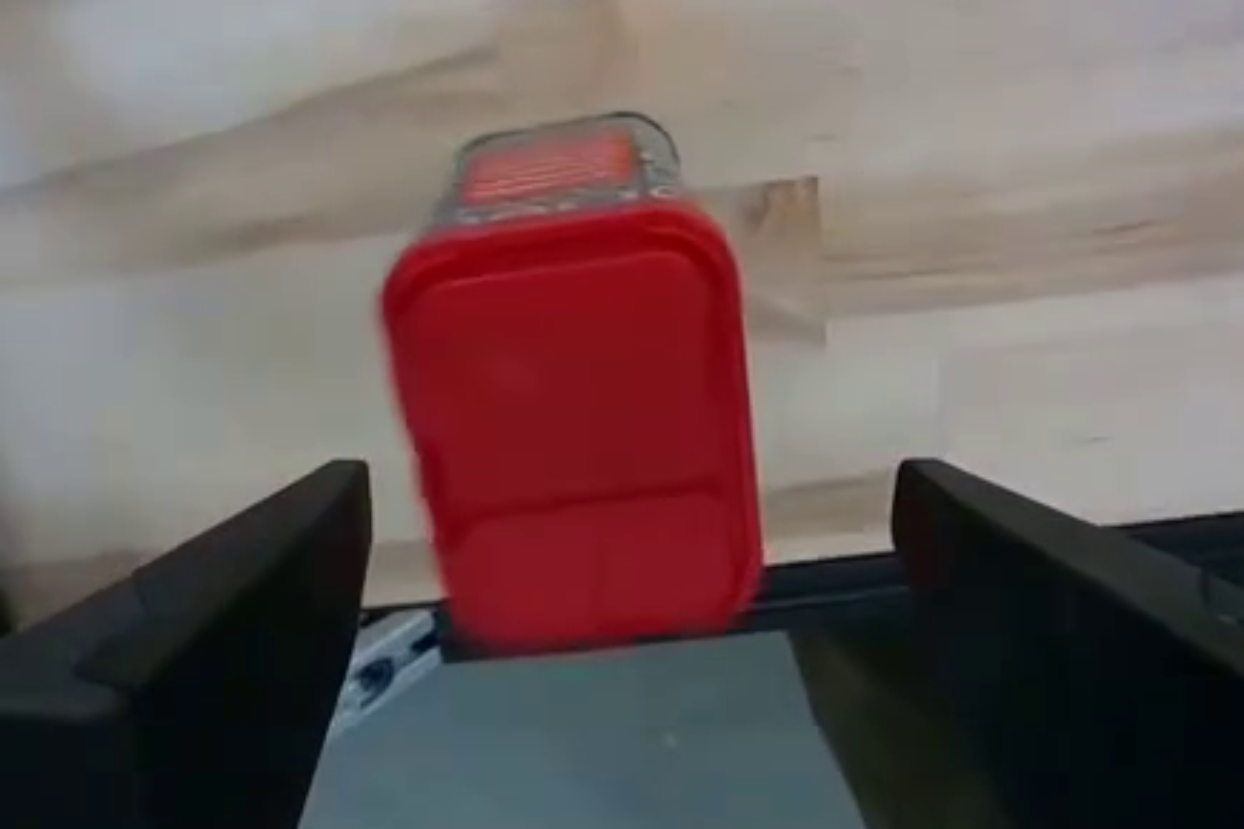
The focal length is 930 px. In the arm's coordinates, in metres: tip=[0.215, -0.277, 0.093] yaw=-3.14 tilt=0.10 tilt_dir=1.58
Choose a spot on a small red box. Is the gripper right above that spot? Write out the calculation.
Small red box: pixel (564, 338)
Going straight down, the gripper lands at: (625, 412)
Offset right in the image ≈ -0.008 m
Offset up in the image ≈ 0.010 m
Image right, in the arm's axes = (cos(yaw), sin(yaw)) = (cos(-3.14), sin(-3.14)) = (-1.000, -0.002)
Image up, in the arm's axes = (-sin(yaw), cos(yaw)) = (0.002, -1.000)
Move = offset right * image right + offset up * image up = -0.008 * (-1.000, -0.002) + 0.010 * (0.002, -1.000) = (0.008, -0.010) m
New position = tip + move = (0.215, -0.277) + (0.008, -0.010) = (0.223, -0.287) m
Distance to move = sqrt(0.008^2 + (-0.010)^2) = 0.013 m
Lined up (within 0.02 m)? 0.013 < 0.02, so yes
